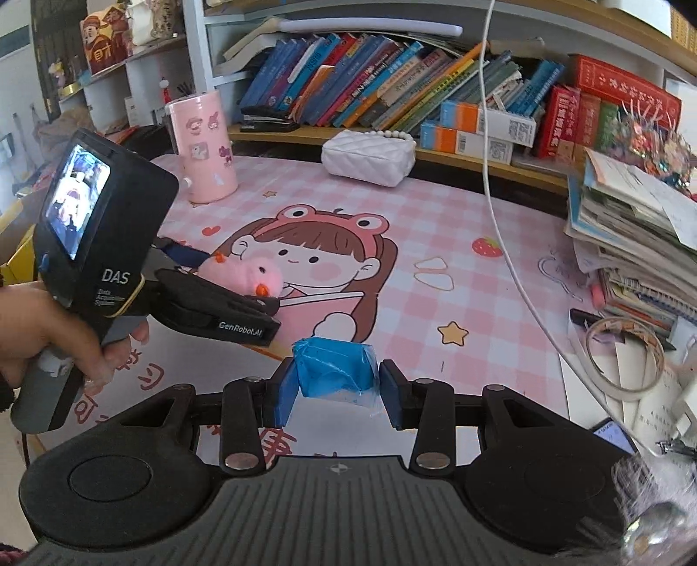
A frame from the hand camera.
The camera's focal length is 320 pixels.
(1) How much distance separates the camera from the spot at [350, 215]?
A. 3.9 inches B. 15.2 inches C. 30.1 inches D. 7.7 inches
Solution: B
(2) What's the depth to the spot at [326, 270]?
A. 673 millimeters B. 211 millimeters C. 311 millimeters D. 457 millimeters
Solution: C
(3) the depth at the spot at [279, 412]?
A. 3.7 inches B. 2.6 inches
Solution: A
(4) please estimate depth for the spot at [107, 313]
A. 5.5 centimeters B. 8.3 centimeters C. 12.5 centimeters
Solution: C
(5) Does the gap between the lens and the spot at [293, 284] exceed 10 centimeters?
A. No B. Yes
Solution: B
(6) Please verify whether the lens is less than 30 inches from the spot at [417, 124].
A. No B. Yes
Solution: B
